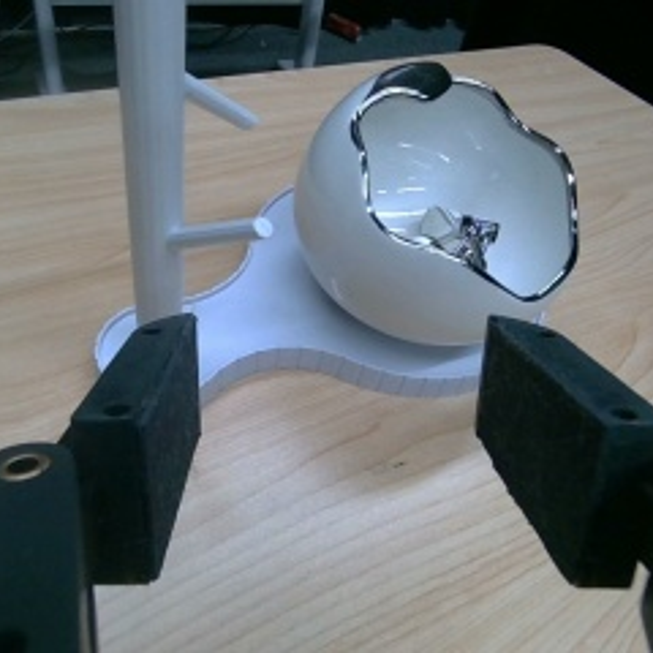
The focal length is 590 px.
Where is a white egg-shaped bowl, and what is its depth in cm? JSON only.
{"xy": [428, 164], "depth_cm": 31.5}
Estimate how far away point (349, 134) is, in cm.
23.8
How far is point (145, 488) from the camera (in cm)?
7.4
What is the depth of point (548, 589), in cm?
23.4
